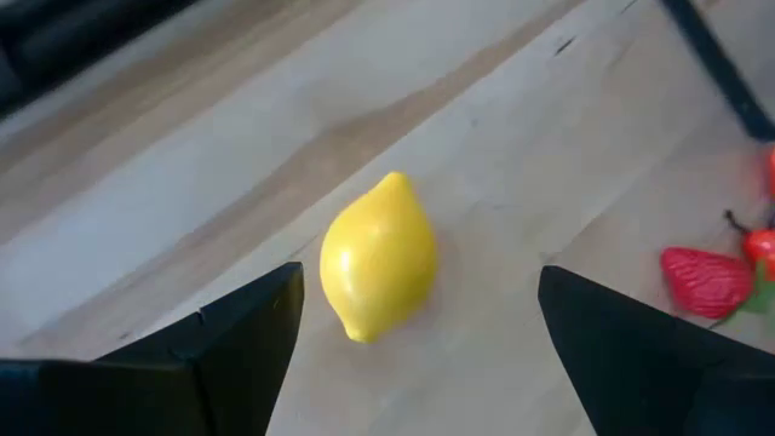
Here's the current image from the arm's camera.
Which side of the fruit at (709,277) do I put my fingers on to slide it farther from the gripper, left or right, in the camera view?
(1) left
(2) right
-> 1
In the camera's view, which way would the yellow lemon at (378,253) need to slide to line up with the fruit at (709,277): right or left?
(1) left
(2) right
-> 2
